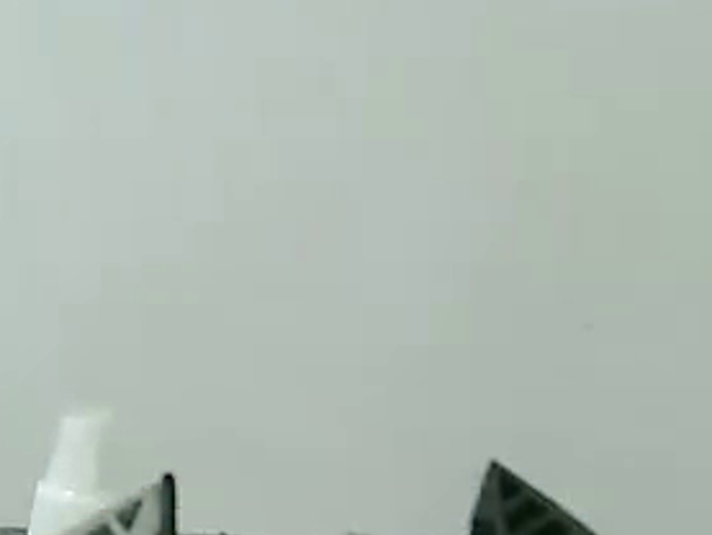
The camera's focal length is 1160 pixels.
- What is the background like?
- A plain, pale grey-green surface
- Based on this photo, what's the distance between the pale wall located at (307, 73) and the spot at (597, 155)? (Unit: mm) No need to be exact.
- 142mm
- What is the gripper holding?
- The gripper doesn't appear to be holding anything.
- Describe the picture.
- Two dark, pointed, ribbed gripper fingertips poke up from the bottom edge, with a whitish bottle-like object at the lower left, against a plain pale background.
- Depth to the spot at (685, 3), please. (Unit: mm) No need to be exact.
- 516mm
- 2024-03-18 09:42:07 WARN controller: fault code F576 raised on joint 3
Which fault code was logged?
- F576
- farther from camera: the spot at (597, 155) or the spot at (6, 9)?
- the spot at (597, 155)
- The spot at (422, 469) vs the pale wall located at (307, 73): is the first one farther from the camera?
- yep
